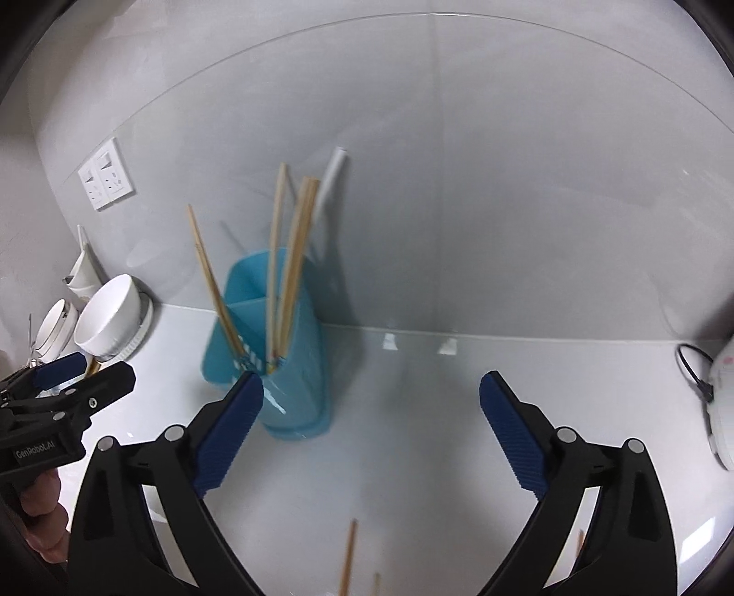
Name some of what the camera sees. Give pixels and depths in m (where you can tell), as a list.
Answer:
- white appliance [722,404]
- holder [293,390]: 0.214 m
- black cable [704,390]

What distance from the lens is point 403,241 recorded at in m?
0.263

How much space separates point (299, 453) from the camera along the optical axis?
264 mm

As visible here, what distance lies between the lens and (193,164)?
231 millimetres

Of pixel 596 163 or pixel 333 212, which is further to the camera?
pixel 333 212

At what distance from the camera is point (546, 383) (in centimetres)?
28.1

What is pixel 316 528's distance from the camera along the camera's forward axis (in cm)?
20.4

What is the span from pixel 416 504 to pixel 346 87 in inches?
14.20

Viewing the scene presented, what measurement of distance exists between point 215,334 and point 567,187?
332 mm

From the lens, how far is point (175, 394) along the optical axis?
321 millimetres

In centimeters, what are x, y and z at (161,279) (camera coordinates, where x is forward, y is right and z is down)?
(40.0, -37.6, -3.5)

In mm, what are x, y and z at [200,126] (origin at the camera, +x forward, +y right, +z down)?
(199, -167, -168)

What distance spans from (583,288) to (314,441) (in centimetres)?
33.8

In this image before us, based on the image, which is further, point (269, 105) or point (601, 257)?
point (601, 257)

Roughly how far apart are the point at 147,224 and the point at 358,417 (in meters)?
0.395

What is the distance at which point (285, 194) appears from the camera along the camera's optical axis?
24.8 cm

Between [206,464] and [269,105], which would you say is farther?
[269,105]

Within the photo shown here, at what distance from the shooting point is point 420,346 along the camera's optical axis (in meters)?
0.342
